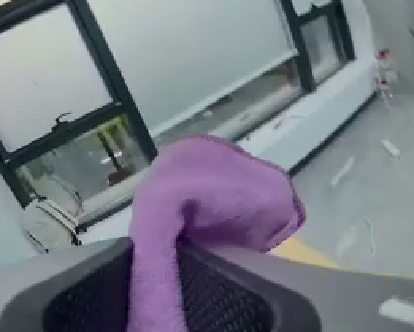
(1) Need the closer of the point at 64,164 and the point at 232,99 to the camera. Reply in plain English.
Solution: Measured from the camera, the closer of the point at 64,164 and the point at 232,99 is the point at 64,164.
(2) Which sits in front relative to the camera, the point at 290,159 or the point at 75,72? Reply in plain English.
Solution: Looking at the point at 290,159 and the point at 75,72, the camera sits closer to the point at 75,72.
(3) how far apart the point at 108,48 and the point at 75,72
(in meters) Reply in plain English.
Solution: The estimated distance from the point at 75,72 to the point at 108,48 is 0.26 meters.
(4) the point at 108,48 further from lens than the point at 224,78
Solution: no
(5) I'm wondering how far the point at 64,164 is from the point at 123,159. (in meters) Reply in plain English.
Solution: Measured in 3D, the distance from the point at 123,159 to the point at 64,164 is 0.42 meters.
(6) How far off is the point at 123,159 from whoever took this picture? (in meters) Reply in plain English.
Solution: Looking through the camera, the point at 123,159 is about 1.66 meters away.
